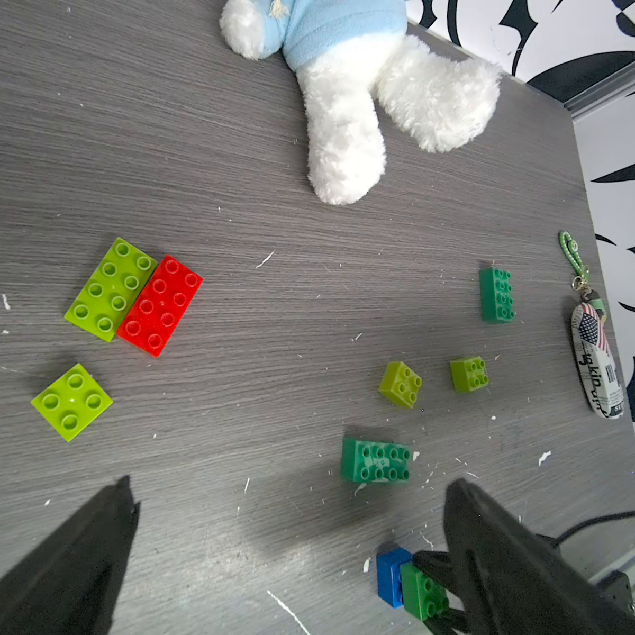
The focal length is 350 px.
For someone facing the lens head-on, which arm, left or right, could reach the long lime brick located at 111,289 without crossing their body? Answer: Right.
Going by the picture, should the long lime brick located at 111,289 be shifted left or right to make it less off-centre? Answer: Right.
